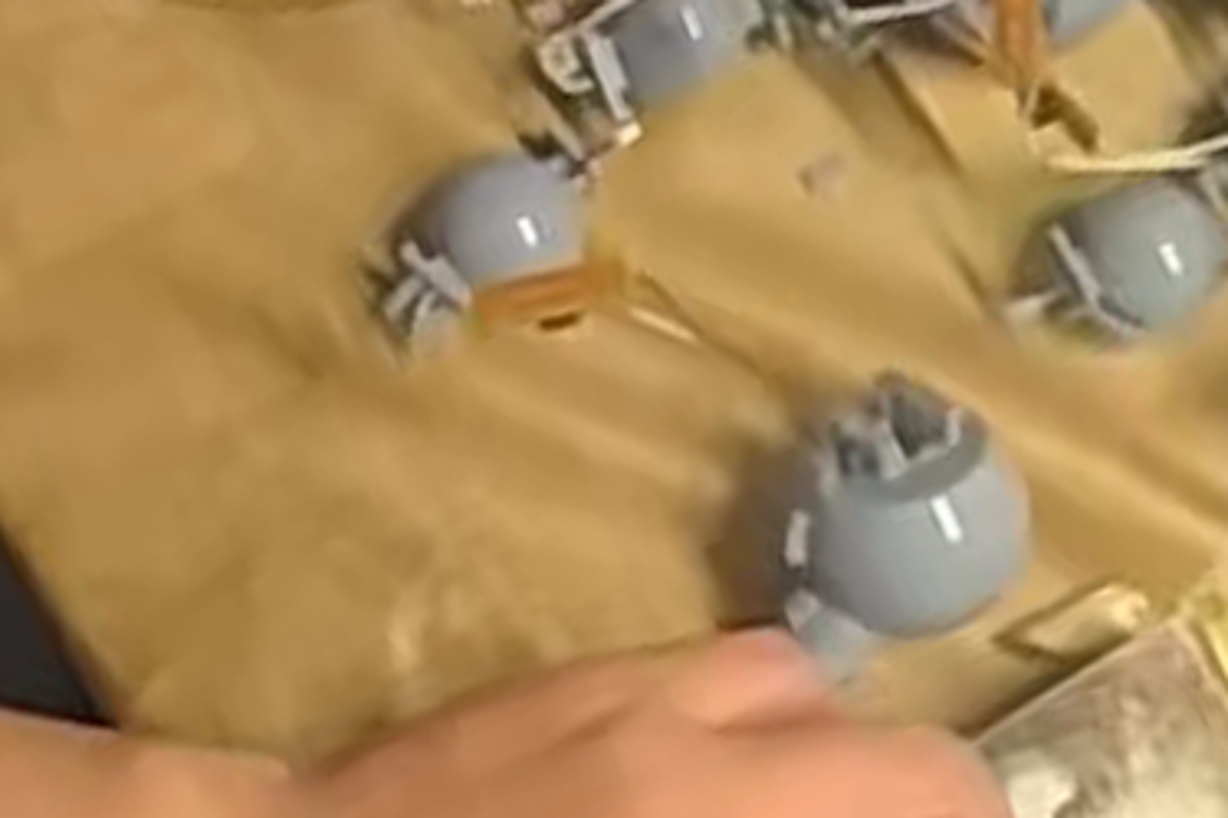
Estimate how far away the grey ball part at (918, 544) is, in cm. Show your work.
Edge pixels: (881, 374), (879, 651)
Real size ≈ 4.2 cm
Size in pixels = √((881 − 879)² + (651 − 374)²) = 277 px
Focal length ≈ 2610 px
Depth = focal length × real size / size in pixels = 2610 × 4.2 / 277 = 39.6 cm
